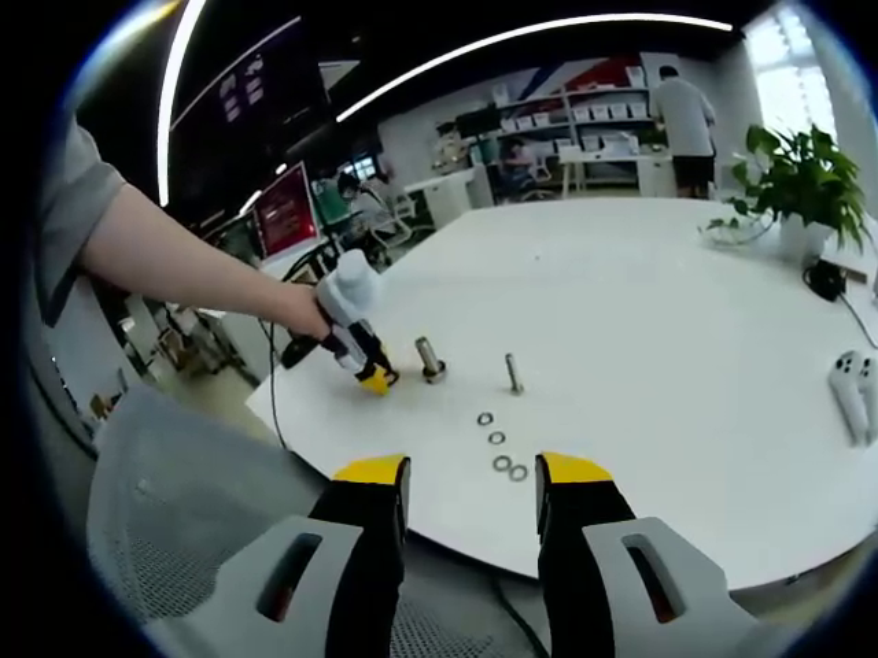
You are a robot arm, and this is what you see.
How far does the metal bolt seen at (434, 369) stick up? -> around 2.4 in
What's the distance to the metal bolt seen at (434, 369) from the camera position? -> around 15.4 in
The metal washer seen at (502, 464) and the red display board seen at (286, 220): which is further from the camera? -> the red display board
